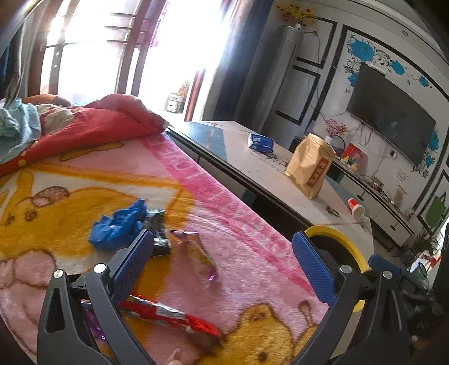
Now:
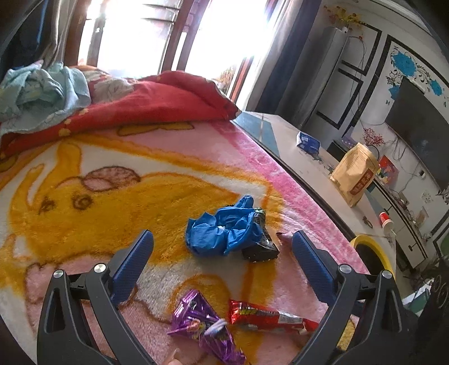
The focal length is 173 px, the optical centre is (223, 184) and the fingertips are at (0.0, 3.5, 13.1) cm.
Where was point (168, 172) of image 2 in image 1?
[90, 187]
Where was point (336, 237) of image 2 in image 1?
[261, 231]
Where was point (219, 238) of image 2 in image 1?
[105, 233]
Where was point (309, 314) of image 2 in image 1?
[210, 313]
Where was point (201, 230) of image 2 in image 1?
[96, 228]
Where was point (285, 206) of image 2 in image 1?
[195, 206]
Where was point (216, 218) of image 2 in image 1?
[112, 219]
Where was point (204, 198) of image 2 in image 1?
[113, 205]
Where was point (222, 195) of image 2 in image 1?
[129, 201]
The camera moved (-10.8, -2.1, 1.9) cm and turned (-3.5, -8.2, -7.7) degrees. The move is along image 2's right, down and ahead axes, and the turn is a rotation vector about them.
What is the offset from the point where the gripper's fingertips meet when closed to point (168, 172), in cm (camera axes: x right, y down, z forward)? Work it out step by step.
Same point in image 1: (90, 187)
Lens distortion: too large to triangulate
Depth ≈ 23.2 cm
Right of the camera ≈ -7.6 cm
Down from the camera ≈ -1.6 cm
Offset = (right, down, depth) - fingertips = (-7.6, -1.6, 23.2) - (0.0, 3.5, 13.1) = (-7.6, -5.1, 10.1) cm
Would the fingertips close on that exact spot? no
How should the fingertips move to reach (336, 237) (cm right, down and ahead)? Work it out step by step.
Same point in image 1: (261, 231)
Lens distortion: too large to triangulate
Depth ≈ 24.9 cm
Right of the camera ≈ 20.0 cm
Down from the camera ≈ 9.3 cm
Offset = (right, down, depth) - fingertips = (20.0, 9.3, 24.9) - (0.0, 3.5, 13.1) = (20.0, 5.8, 11.8) cm
Would the fingertips close on that exact spot? no
